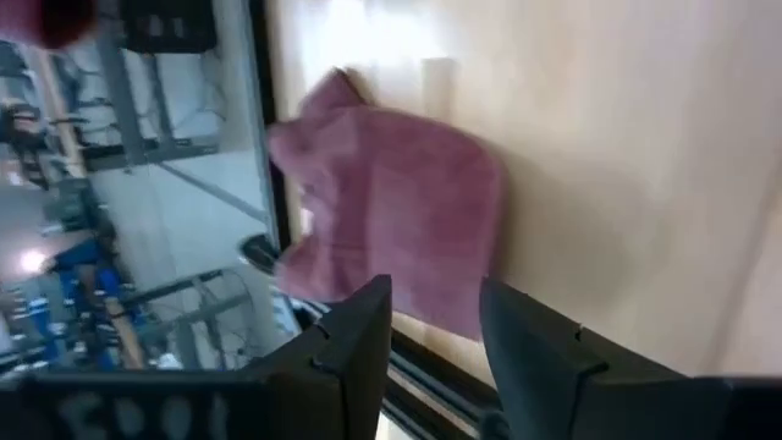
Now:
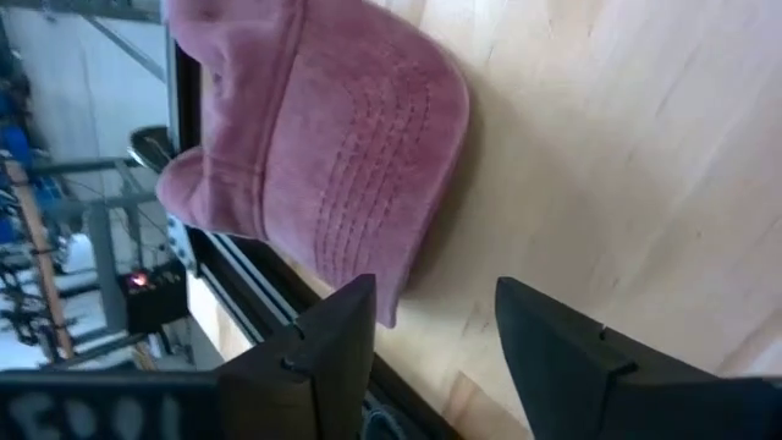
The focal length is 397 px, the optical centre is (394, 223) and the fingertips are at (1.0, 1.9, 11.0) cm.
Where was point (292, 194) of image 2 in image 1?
[388, 255]
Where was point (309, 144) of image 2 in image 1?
[395, 220]
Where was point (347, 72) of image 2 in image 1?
[410, 167]
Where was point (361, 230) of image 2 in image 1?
[443, 271]
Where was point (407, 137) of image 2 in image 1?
[464, 200]
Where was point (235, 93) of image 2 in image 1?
[339, 198]
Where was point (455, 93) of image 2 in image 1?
[488, 164]
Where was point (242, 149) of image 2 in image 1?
[348, 233]
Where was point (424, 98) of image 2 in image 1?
[467, 171]
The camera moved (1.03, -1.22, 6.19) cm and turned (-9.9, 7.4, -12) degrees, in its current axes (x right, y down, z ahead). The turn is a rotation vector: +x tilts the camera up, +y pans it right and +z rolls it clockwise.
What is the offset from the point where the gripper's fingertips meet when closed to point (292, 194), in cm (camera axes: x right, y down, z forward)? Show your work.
In image 1: (388, 255)
Lens distortion: small
Corrected for the turn = (388, 255) rotated by (9.9, -7.4, 12) degrees = (337, 179)
Disparity in x = 337 - 292 = 45 px
Pixels from centre = 337 - 394 = -57 px
Depth = (focal length × move right - pixels from centre × move ahead) / disparity = (397 × 1.03 - (-57) × 6.19) / 45 = (408.91 - (-352.83)) / 45 = 761.74 / 45 = 16.9 cm
Right of the camera = (x - centre x) × depth / focal length = (292 - 394) × 16.9 / 397 = -4.3 cm
Down from the camera = (y - centre y) × depth / focal length = (194 - 223) × 16.9 / 397 = -1.2 cm
From the fingertips = (right, down, depth) - fingertips = (-4.3, -1.2, 16.9) - (1.0, 1.9, 11.0) = (-5.3, -3.1, 5.9) cm
Between the fingers? no
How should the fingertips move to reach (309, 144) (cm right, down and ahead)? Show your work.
In image 1: (395, 220)
Lens distortion: small
Corrected for the turn = (395, 220) rotated by (9.9, -7.4, 12) degrees = (351, 146)
Disparity in x = 351 - 309 = 42 px
Pixels from centre = 351 - 394 = -43 px
Depth = (focal length × move right - pixels from centre × move ahead) / disparity = (397 × 1.03 - (-43) × 6.19) / 42 = (408.91 - (-266.17)) / 42 = 675.08 / 42 = 16.1 cm
Right of the camera = (x - centre x) × depth / focal length = (309 - 394) × 16.1 / 397 = -3.4 cm
Down from the camera = (y - centre y) × depth / focal length = (144 - 223) × 16.1 / 397 = -3.2 cm
From the fingertips = (right, down, depth) - fingertips = (-3.4, -3.2, 16.1) - (1.0, 1.9, 11.0) = (-4.4, -5.1, 5.1) cm
Between the fingers? no
